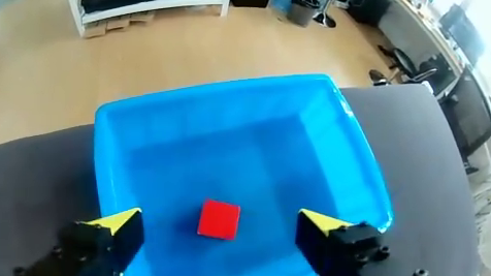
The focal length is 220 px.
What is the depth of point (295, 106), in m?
0.23
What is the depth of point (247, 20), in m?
1.54
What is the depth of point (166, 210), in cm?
18.8
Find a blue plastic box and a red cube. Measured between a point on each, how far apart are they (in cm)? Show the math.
Blue plastic box: at (179, 145), depth: about 21.4 cm
Red cube: at (219, 219), depth: about 16.3 cm
Offset in the image plane: about 6.9 cm
Depth offset = 21.4 - 16.3 = 5.1 cm
Distance = sqrt(offset in the image plane^2 + depth offset^2) = sqrt(6.9^2 + 5.1^2) = 8.6 cm
